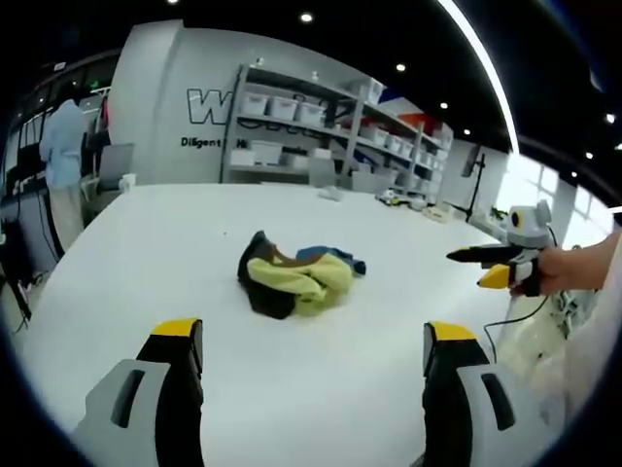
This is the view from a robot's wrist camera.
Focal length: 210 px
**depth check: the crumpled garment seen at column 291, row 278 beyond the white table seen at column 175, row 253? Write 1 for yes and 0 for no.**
0

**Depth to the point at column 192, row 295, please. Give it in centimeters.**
29 centimeters from the camera.

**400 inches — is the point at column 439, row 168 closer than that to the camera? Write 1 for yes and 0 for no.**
1

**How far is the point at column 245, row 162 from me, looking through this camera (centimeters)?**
Looks like 200 centimeters.

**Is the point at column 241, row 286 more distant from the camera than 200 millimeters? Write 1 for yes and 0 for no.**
1

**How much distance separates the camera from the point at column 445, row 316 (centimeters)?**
It's roughly 35 centimeters from the lens.

